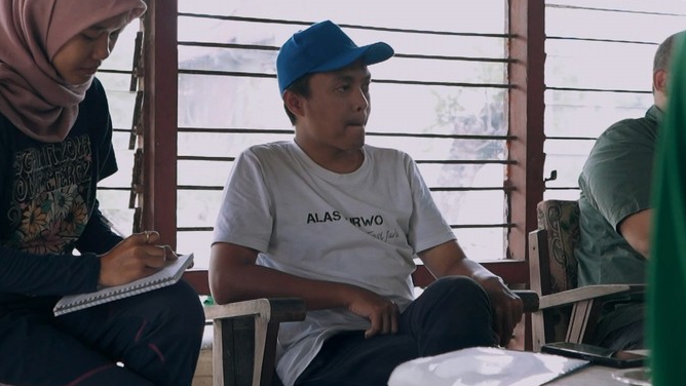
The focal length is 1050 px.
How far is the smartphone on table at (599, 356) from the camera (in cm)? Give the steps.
Edges: (545, 344), (644, 366)
True size ≈ 19.0 cm
Size in pixels = √((644 - 545)² + (366 - 344)²) = 101 px
Distance from the camera = focal length × true size / size in pixels = 1050 × 19.0 / 101 = 197.5 cm
